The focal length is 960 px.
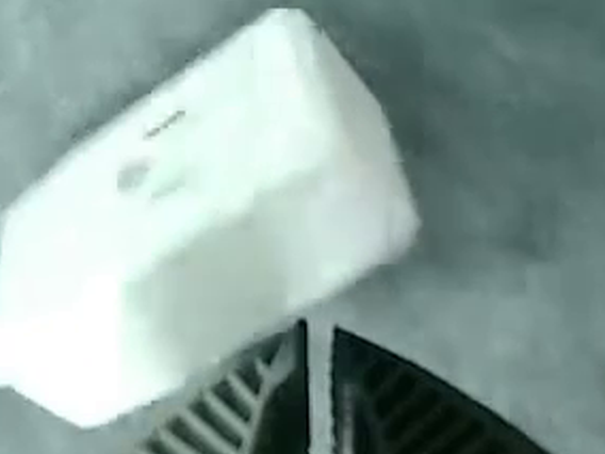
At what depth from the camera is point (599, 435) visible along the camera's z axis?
5.38 inches

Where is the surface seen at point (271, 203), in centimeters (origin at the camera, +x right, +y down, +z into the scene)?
(-0.3, -0.2, 10.0)

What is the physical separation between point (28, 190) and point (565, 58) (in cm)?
7.4

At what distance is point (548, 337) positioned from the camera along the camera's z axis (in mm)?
133

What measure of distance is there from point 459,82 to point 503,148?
0.035 feet

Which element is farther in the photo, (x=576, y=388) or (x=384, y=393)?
(x=576, y=388)

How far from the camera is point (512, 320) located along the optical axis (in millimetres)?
133

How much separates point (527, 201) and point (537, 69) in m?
0.02

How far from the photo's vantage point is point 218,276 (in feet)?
0.34

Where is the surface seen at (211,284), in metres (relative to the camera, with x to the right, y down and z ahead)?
(-0.010, 0.006, 0.105)

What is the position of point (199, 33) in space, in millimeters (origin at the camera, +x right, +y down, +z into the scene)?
(-13, -25, 127)

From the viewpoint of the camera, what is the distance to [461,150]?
5.00 inches

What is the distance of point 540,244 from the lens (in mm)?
130

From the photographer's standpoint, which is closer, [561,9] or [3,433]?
[561,9]

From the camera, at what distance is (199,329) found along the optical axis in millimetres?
108

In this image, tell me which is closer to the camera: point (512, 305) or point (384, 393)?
point (384, 393)

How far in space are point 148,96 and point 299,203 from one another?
0.127 ft

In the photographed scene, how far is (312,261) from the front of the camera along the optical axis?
0.10 meters

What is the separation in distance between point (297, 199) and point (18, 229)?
0.05 meters

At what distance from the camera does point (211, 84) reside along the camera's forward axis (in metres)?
0.12

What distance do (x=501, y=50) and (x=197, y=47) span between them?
0.130 feet
